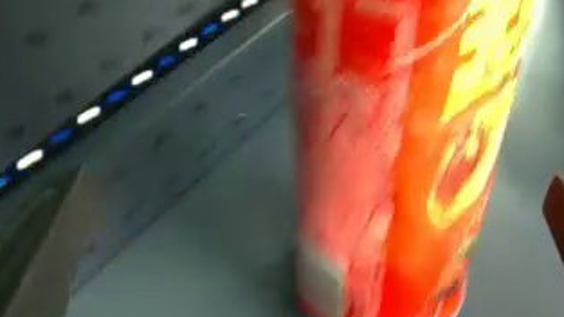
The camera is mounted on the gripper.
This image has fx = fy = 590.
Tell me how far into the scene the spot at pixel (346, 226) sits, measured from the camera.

about 0.174 metres

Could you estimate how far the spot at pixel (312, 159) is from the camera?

about 0.168 metres

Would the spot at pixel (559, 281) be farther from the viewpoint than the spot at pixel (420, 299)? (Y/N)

Y

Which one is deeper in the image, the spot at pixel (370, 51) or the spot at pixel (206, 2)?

the spot at pixel (206, 2)

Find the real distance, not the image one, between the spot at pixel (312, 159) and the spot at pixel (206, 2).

about 0.127 metres

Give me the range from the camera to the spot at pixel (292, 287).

about 0.235 metres

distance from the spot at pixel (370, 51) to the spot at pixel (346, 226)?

about 0.058 metres

